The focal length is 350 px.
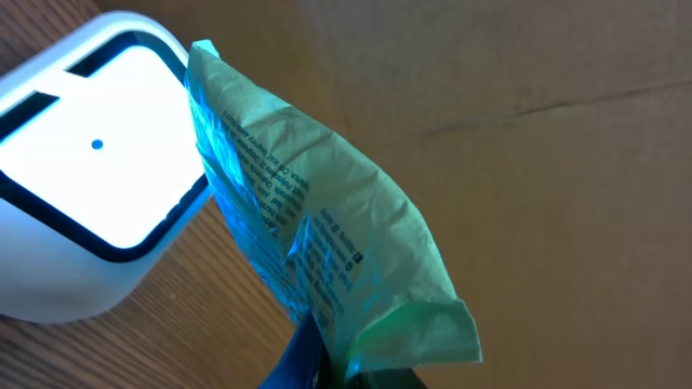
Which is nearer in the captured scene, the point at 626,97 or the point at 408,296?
the point at 408,296

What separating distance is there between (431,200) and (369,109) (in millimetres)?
81

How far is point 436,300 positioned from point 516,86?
172 mm

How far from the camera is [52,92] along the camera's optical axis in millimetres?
127

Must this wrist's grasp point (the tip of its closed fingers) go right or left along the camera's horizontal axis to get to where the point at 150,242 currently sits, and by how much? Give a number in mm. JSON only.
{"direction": "left", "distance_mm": 86}

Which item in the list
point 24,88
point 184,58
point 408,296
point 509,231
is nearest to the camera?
point 408,296

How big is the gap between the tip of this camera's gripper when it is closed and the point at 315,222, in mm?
32

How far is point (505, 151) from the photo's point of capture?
0.220 m

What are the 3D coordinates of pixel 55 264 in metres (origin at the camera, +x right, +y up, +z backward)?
(-0.112, -0.028, -0.135)

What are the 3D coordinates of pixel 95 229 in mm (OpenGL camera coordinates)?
(-100, -15, -141)

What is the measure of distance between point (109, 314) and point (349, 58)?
208 millimetres

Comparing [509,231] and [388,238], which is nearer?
[388,238]

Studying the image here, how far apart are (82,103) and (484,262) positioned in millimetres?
271

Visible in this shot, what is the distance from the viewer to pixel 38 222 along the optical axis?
12.5 centimetres

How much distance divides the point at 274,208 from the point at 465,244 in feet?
0.716

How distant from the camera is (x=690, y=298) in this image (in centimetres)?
24.9

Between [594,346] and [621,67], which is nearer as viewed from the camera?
[621,67]

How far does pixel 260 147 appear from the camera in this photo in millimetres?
88

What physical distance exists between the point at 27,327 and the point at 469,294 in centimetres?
29.3

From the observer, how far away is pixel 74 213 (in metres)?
0.135

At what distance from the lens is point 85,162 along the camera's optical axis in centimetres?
13.8

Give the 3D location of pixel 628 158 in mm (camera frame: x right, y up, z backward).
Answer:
(167, 20, -203)

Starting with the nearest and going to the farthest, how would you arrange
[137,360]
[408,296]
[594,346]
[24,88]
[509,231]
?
[408,296]
[24,88]
[137,360]
[509,231]
[594,346]

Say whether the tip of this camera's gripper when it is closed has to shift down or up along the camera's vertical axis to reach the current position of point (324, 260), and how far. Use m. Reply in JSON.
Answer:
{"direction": "up", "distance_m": 0.020}

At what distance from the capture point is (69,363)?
0.180 metres

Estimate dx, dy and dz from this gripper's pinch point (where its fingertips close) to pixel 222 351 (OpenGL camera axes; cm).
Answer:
(-9.2, -8.7, -17.2)

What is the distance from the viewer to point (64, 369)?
7.00 inches
